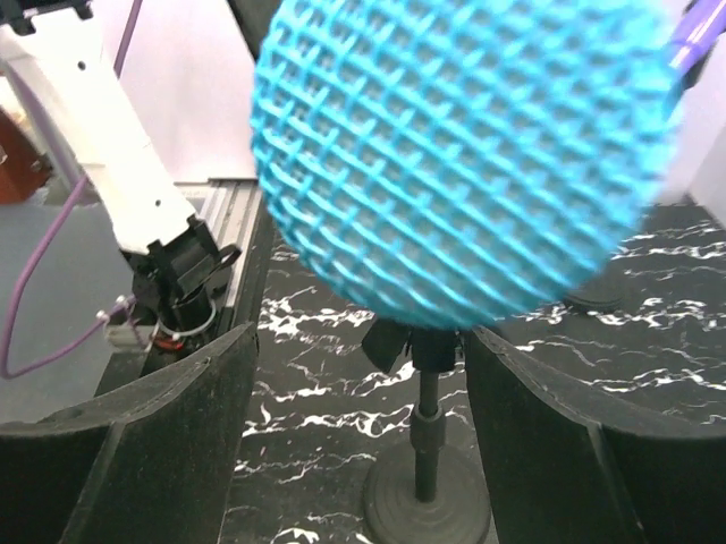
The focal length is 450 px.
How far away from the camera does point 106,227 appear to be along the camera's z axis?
2.205 feet

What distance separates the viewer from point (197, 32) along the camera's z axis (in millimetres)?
594

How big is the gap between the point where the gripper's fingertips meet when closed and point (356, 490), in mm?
311

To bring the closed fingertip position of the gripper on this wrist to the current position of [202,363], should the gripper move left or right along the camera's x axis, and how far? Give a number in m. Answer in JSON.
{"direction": "left", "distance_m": 0.037}

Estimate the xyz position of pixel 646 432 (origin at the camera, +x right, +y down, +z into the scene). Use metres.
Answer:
(0.039, 0.022, 0.061)

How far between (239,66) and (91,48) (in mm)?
313

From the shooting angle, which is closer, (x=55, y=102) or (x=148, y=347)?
(x=55, y=102)

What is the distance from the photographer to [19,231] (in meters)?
0.66

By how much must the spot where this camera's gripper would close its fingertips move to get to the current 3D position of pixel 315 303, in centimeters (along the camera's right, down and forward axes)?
(-5.9, 1.4, 41.9)

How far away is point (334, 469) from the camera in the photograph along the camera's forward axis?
1.373ft

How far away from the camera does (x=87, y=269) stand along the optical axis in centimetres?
60.7

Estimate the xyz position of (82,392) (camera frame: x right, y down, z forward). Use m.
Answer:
(-0.301, 0.125, 0.472)

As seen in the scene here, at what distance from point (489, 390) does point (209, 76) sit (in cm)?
66.0

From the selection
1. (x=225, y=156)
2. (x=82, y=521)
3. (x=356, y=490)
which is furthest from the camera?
(x=225, y=156)

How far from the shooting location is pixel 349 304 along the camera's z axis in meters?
0.57

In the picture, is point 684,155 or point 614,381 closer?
point 614,381

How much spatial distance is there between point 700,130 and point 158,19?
828 millimetres

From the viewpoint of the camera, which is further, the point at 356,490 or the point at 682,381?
the point at 682,381

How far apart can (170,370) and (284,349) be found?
1.383ft

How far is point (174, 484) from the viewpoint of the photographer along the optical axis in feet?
0.28

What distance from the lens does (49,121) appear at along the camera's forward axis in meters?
0.65

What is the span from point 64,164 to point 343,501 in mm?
665

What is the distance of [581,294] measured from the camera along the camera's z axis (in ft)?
1.86

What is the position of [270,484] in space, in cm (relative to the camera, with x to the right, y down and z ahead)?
(-8.6, 19.2, 40.7)

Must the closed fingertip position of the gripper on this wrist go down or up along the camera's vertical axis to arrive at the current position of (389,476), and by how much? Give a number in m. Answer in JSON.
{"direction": "down", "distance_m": 0.159}

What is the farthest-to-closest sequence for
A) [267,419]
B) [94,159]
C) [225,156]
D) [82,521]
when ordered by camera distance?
1. [225,156]
2. [267,419]
3. [94,159]
4. [82,521]
